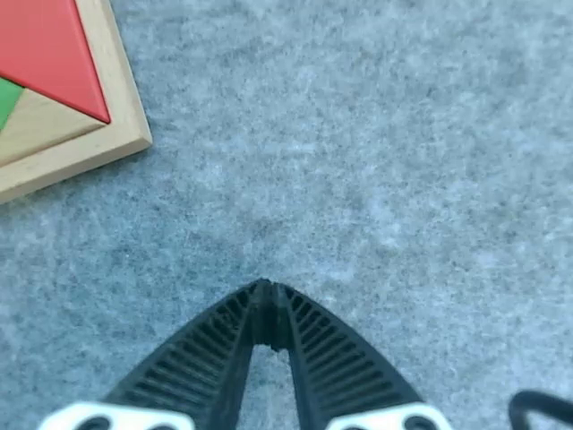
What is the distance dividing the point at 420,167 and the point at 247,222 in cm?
6.3

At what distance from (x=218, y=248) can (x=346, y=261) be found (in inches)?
1.77

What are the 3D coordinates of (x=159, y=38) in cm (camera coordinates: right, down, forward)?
(-5.3, -6.8, 15.6)

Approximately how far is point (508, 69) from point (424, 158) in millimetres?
44

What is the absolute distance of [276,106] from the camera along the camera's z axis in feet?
0.49

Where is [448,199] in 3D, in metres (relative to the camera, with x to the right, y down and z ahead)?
(0.052, -0.005, 0.138)

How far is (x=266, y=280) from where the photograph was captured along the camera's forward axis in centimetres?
13.3

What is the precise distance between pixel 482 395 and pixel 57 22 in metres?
0.20

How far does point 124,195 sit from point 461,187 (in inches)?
4.69

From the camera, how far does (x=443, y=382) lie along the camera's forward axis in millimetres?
130

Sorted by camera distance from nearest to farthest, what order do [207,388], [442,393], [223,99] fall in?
[207,388] < [442,393] < [223,99]

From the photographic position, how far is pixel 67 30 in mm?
148

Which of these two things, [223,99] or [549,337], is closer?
[549,337]

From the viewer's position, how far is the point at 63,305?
0.467 ft

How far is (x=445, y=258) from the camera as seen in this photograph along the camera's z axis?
13.5 centimetres

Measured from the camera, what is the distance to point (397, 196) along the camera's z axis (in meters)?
0.14

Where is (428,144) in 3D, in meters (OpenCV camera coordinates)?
(0.046, -0.025, 0.142)

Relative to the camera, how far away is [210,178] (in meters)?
0.15

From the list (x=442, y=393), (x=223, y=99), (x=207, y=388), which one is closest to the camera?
(x=207, y=388)

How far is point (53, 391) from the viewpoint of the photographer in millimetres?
138

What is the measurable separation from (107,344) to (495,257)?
134 mm

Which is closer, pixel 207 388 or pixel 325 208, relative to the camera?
pixel 207 388
